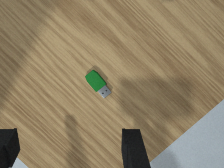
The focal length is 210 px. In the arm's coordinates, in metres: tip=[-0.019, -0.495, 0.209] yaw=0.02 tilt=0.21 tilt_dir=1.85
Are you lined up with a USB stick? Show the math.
USB stick: at (97, 83)
Spot straight below the gripper: (89, 88)
Offset right in the picture ≈ 0.011 m
Offset up in the picture ≈ 0.009 m
Picture right, in the arm's axes = (cos(yaw), sin(yaw)) = (cos(0.02), sin(0.02)) = (1.000, 0.020)
Picture up, in the arm's axes = (-sin(yaw), cos(yaw)) = (-0.020, 1.000)
Move = offset right · picture right + offset up · picture up = 0.011 · (1.000, 0.020) + 0.009 · (-0.020, 1.000) = (0.011, 0.009) m
New position = tip + move = (-0.019, -0.495) + (0.011, 0.009) = (-0.008, -0.486) m
Distance to move = √(0.011² + 0.009²) = 0.014 m
Lined up (within 0.02 m)? 0.014 < 0.02, so yes
